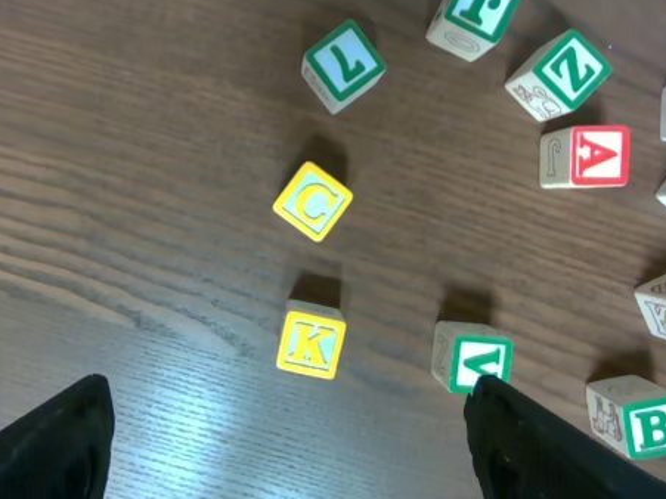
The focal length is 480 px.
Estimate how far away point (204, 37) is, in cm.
26.0
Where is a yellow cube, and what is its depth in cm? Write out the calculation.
Pixel: (313, 202)
Edges: (294, 227), (331, 177)
Size in the image = √((331 - 294)² + (227 - 177)²) = 62 px
Actual size ≈ 3.0 cm
Distance = focal length · actual size / size in the image = 480 · 3.0 / 62 = 23.2 cm
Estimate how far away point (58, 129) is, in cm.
26.2
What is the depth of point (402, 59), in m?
0.262
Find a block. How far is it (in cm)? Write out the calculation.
Pixel: (634, 409)
Edges: (629, 375), (643, 458)
Size in the image = √((643 - 629)² + (458 - 375)²) = 84 px
Actual size ≈ 4.2 cm
Distance = focal length · actual size / size in the image = 480 · 4.2 / 84 = 24.0 cm
